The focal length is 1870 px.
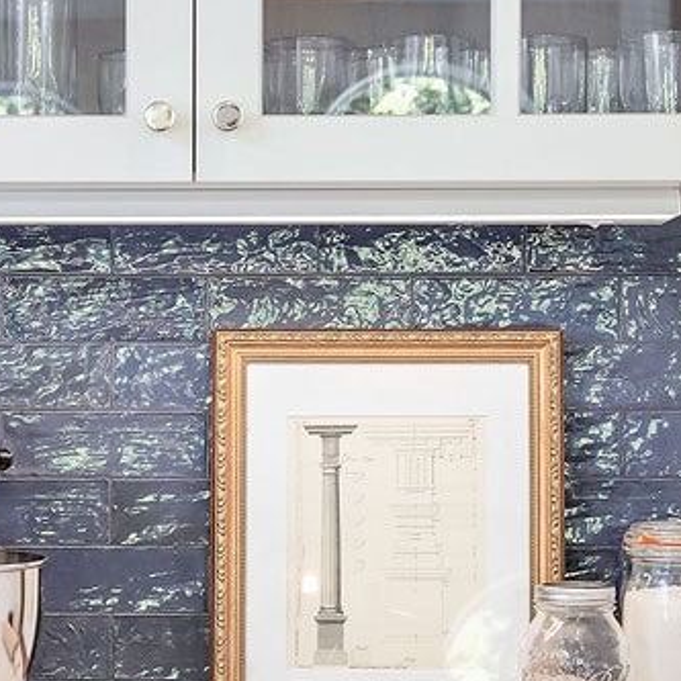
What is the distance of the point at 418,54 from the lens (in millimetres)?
1775

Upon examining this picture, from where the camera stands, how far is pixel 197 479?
6.84 feet

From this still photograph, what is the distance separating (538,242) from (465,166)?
35 cm

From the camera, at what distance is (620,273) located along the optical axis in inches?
83.1

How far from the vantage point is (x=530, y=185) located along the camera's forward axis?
1813 millimetres

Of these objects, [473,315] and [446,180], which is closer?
[446,180]

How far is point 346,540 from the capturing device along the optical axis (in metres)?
2.04

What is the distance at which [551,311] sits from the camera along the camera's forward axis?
2.11 metres

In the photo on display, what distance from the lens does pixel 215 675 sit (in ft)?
6.60

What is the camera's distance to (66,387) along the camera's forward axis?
208 centimetres

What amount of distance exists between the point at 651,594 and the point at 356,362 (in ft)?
1.31

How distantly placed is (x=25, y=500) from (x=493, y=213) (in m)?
0.63

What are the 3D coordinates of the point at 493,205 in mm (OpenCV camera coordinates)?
(150, -132, 1847)

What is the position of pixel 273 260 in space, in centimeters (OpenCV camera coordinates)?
(-8, -9, 210)

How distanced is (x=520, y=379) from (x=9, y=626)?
2.13 feet

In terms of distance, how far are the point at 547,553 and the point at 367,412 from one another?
0.25 meters

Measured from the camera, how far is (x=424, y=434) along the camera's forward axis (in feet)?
6.74

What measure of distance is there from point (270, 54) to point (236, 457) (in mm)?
485

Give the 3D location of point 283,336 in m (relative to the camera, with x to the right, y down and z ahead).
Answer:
(-0.06, 0.00, 2.04)
